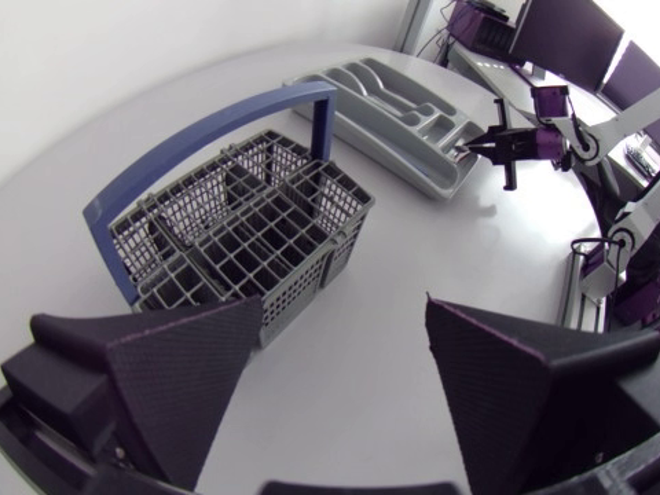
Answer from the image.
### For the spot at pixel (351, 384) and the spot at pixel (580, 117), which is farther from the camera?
the spot at pixel (580, 117)

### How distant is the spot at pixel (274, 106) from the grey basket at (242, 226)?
0.101 meters

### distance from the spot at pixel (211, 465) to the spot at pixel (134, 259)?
0.204 meters

